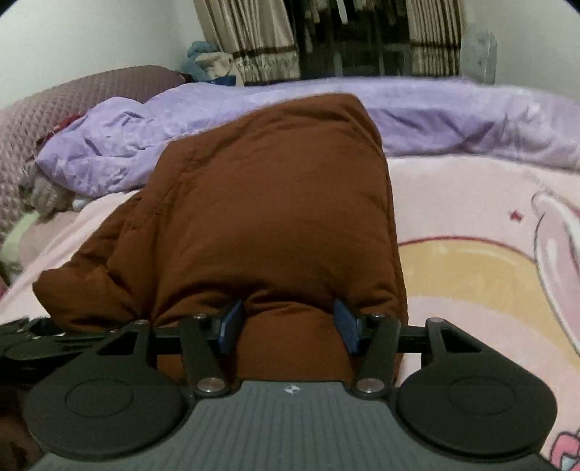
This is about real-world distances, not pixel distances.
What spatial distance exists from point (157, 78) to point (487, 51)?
2.611 m

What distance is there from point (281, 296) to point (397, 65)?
10.944 feet

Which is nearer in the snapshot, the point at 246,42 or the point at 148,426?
the point at 148,426

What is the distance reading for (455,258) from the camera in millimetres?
231

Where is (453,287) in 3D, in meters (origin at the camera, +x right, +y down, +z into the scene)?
(0.140, 0.038, 0.204)

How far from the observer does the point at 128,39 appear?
1.358 metres

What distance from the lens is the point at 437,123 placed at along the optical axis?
424 millimetres

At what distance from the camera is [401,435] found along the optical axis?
1.58 inches

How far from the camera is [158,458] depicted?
3.2 cm

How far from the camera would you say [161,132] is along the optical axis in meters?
0.658

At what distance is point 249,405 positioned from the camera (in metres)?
0.050

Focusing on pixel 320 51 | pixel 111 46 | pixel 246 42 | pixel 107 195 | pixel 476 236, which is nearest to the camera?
pixel 476 236

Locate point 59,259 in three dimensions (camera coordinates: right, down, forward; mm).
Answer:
(-423, 28, 356)

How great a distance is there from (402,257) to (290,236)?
0.147 m

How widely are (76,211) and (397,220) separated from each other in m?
0.774

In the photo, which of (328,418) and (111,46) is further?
(111,46)

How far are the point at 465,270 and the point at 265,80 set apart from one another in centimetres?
229.4

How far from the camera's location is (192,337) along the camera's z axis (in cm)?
8.0

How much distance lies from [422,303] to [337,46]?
12.229ft

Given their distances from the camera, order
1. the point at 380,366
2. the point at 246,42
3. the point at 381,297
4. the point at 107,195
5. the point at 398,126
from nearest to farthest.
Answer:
1. the point at 380,366
2. the point at 381,297
3. the point at 398,126
4. the point at 107,195
5. the point at 246,42

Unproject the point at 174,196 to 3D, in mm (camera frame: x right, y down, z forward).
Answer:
(-91, -37, 194)

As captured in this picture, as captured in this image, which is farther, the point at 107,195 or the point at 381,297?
the point at 107,195

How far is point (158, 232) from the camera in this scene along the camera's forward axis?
0.607ft
